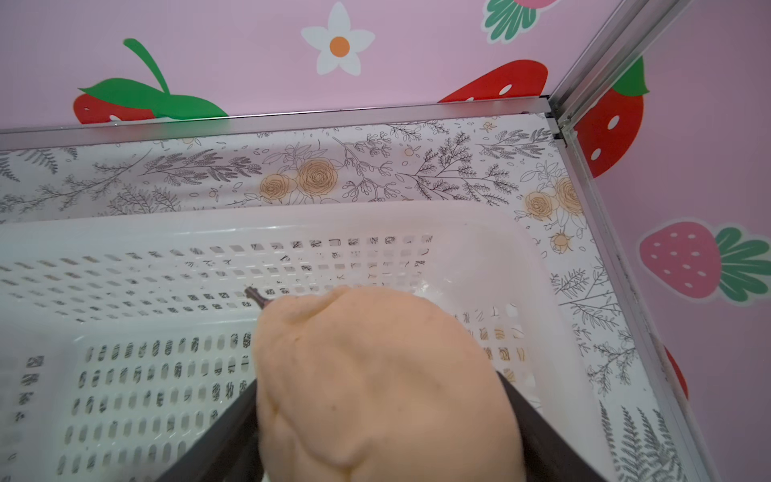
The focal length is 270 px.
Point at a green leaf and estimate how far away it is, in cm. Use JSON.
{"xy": [630, 86], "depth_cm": 27.5}
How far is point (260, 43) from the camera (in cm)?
24.2
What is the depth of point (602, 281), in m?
0.248
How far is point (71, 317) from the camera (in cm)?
18.4
